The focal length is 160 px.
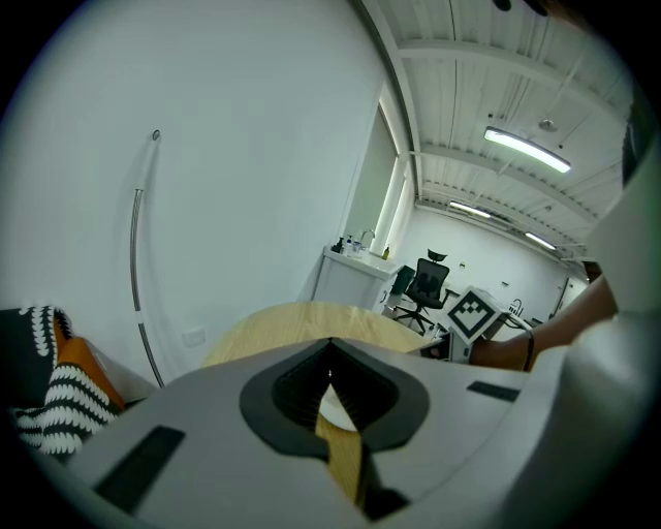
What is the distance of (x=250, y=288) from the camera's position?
0.707 meters

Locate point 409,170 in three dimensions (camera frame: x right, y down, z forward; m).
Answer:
(1.618, -1.902, 2.704)

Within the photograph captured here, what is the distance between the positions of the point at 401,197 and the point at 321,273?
3001 millimetres

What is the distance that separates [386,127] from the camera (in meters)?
1.555

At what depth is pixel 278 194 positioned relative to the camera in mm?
656

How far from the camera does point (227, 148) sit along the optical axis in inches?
16.03

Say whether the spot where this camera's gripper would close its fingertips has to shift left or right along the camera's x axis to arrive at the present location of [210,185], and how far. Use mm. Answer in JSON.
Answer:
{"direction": "left", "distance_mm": 411}

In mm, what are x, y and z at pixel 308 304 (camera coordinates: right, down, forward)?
(-71, 131, 498)

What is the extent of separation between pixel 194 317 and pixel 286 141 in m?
0.850

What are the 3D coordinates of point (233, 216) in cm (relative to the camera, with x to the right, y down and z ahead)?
(-36.7, -18.3, 52.9)

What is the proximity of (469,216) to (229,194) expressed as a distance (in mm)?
5336

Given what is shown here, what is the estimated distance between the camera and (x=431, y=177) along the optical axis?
3054 millimetres

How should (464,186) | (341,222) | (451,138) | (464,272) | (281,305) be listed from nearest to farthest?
(281,305), (341,222), (451,138), (464,186), (464,272)

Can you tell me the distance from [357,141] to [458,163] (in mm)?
2646

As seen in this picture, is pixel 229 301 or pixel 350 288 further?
pixel 350 288

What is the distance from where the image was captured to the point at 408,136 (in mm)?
1912

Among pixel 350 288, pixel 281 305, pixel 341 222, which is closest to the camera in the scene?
pixel 281 305

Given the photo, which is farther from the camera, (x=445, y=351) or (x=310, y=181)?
(x=310, y=181)

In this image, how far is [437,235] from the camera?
4.033m

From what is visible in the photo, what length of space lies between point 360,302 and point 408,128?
2.688 meters

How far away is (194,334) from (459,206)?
5.107 meters

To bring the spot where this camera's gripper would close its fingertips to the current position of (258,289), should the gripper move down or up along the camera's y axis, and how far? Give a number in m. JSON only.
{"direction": "down", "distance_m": 0.078}

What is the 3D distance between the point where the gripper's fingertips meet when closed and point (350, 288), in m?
0.949

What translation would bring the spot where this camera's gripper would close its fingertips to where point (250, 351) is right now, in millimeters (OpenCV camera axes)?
(-162, 117, 150)

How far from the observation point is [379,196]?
2079 mm

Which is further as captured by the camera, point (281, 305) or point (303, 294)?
point (303, 294)

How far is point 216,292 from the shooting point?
564 mm
